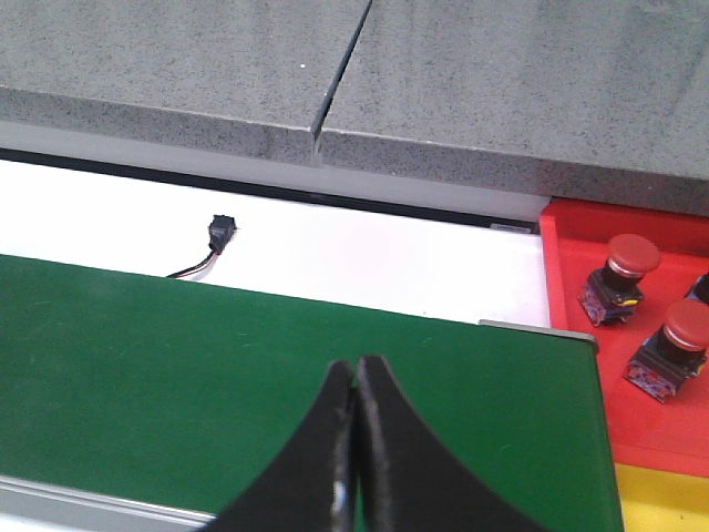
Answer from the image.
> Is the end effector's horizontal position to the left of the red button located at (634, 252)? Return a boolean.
true
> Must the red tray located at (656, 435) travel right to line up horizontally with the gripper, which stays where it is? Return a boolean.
false
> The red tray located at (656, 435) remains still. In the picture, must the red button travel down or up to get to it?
down
